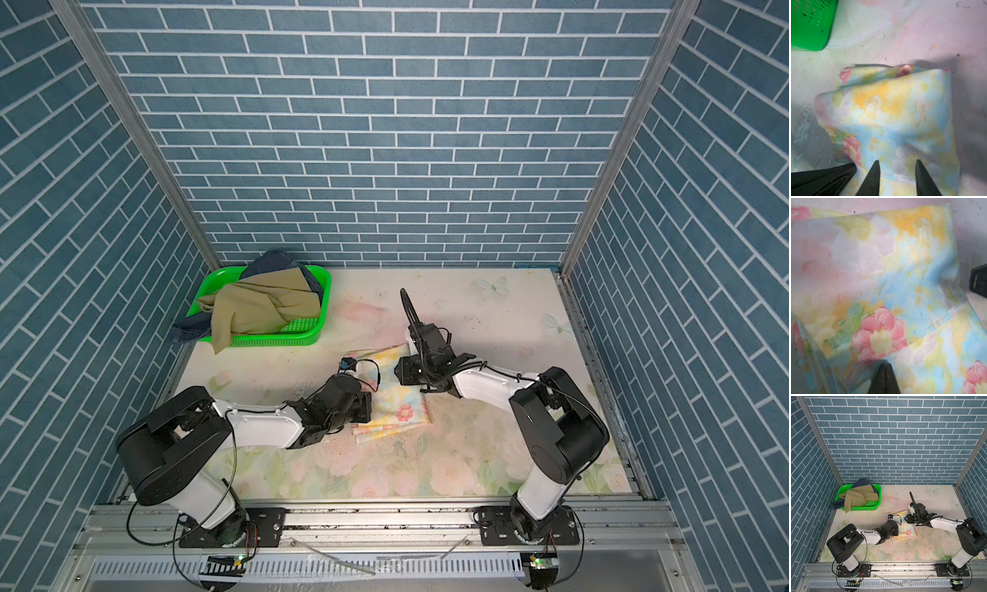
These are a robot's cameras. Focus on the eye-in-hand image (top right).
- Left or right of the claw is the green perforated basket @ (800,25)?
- left
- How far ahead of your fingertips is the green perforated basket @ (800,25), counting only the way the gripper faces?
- about 6.7 inches
